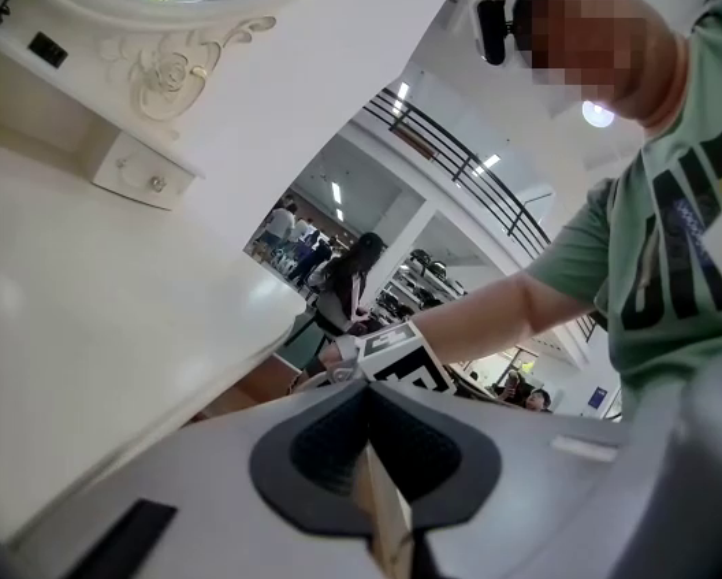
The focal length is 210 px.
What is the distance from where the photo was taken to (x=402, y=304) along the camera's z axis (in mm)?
3007

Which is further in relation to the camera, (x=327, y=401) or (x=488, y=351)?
(x=488, y=351)

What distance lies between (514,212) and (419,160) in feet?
6.592

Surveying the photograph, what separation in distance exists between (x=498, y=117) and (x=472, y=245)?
3.338 m

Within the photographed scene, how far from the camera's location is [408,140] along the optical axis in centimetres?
278.4

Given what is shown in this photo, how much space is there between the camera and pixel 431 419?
0.070 m

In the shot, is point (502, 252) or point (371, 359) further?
point (502, 252)

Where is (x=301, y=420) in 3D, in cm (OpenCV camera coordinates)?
(-2.2, 5.0, 7.0)

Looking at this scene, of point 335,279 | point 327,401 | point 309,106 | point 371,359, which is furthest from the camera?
point 335,279

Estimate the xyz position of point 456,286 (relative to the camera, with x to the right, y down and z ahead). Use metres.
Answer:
(1.484, -0.035, 3.056)

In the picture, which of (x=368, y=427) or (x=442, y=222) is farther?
(x=442, y=222)

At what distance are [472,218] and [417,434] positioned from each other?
3.323 m

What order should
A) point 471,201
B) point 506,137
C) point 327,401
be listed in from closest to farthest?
point 327,401 → point 471,201 → point 506,137

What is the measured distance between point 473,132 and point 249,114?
570.4 cm

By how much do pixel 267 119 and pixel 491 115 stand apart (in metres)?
5.370

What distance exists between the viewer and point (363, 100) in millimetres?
854

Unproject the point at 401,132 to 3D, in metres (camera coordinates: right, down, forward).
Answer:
(0.642, -2.499, 2.749)

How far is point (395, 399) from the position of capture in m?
0.088

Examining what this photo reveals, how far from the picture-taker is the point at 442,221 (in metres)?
2.955

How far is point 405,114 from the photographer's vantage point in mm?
2680

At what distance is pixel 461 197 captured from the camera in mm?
2651

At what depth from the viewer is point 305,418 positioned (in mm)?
72

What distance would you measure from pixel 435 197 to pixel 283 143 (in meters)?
2.589
